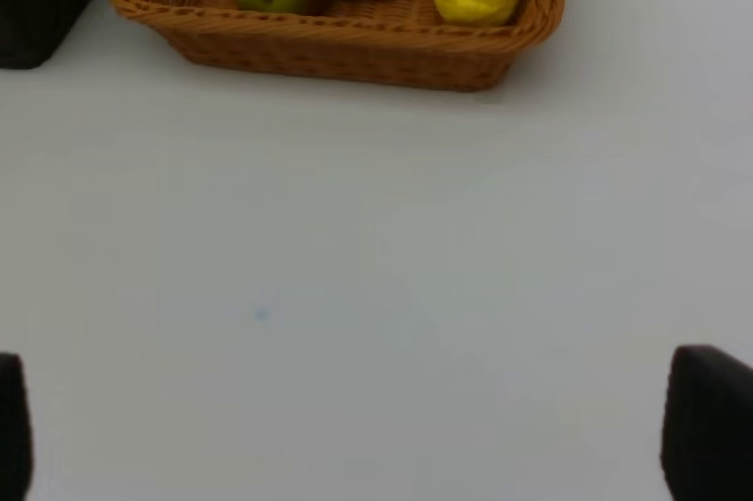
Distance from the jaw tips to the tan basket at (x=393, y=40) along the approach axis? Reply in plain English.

The along-axis distance from the fingertips to the tan basket works out to 15.2 inches.

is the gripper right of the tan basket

No

